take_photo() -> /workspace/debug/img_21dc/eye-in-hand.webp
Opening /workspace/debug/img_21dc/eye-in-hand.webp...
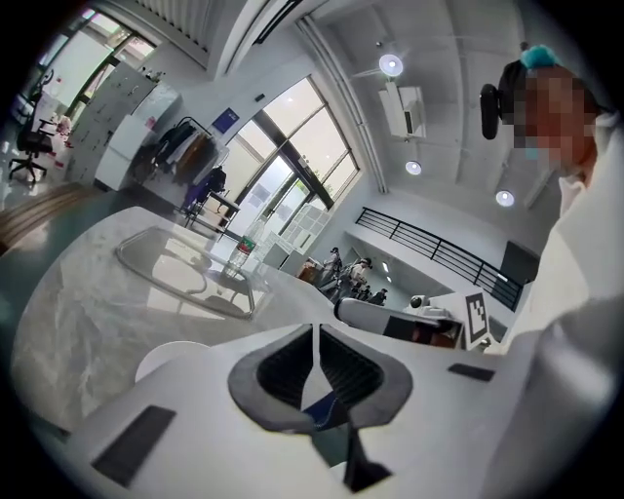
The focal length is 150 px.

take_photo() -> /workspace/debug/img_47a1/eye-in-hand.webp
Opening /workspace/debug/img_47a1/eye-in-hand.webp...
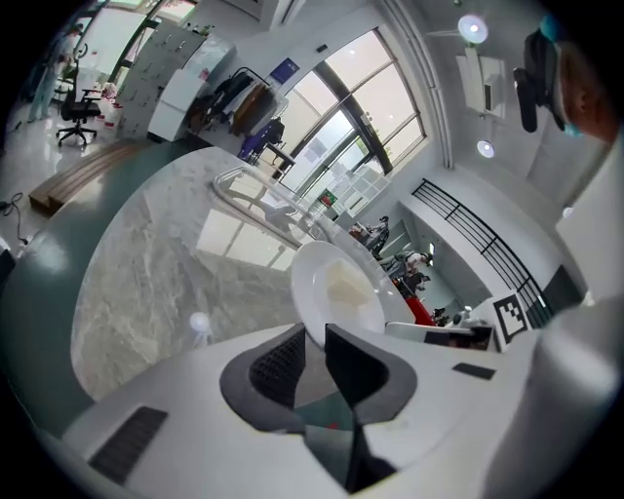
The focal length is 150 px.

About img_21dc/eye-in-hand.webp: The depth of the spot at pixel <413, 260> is 3.87m.
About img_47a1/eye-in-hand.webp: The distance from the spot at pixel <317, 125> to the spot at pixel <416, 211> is 3.82m.
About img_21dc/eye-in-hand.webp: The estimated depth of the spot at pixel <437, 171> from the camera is 3.77m.
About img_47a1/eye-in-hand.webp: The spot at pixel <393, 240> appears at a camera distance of 6.11m.
